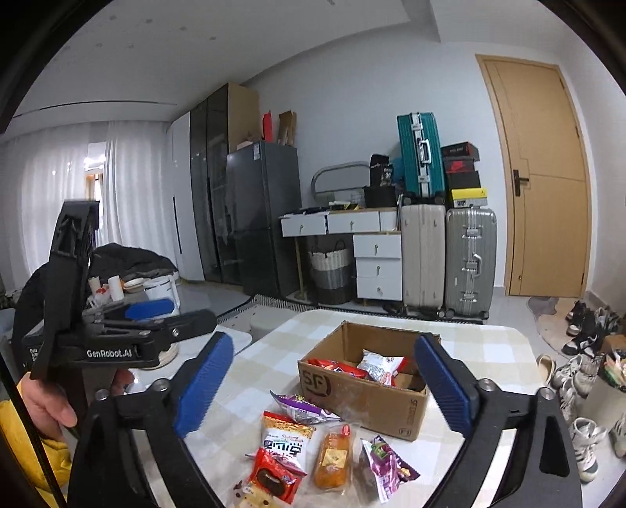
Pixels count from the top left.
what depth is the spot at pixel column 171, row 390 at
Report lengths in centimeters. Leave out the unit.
6.5
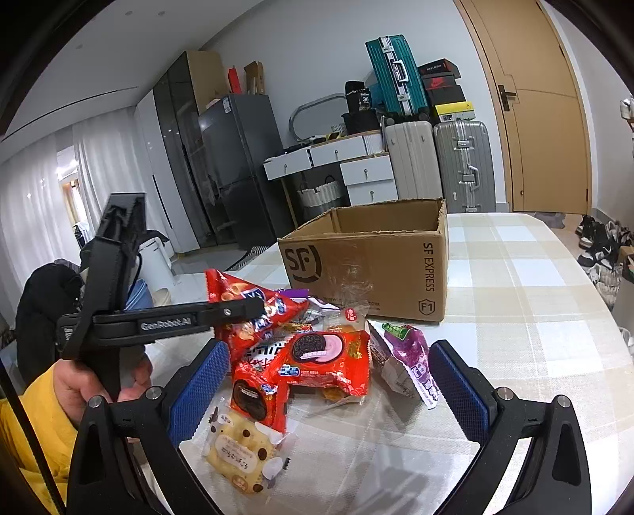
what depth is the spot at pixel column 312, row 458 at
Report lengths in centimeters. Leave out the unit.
14.9
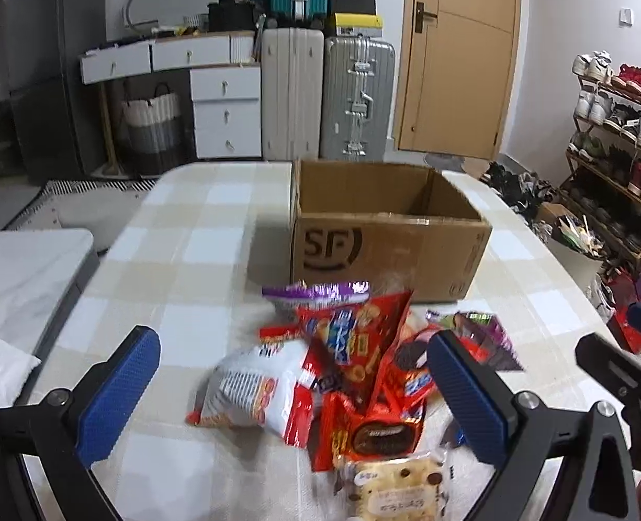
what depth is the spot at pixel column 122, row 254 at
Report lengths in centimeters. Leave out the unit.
37.4
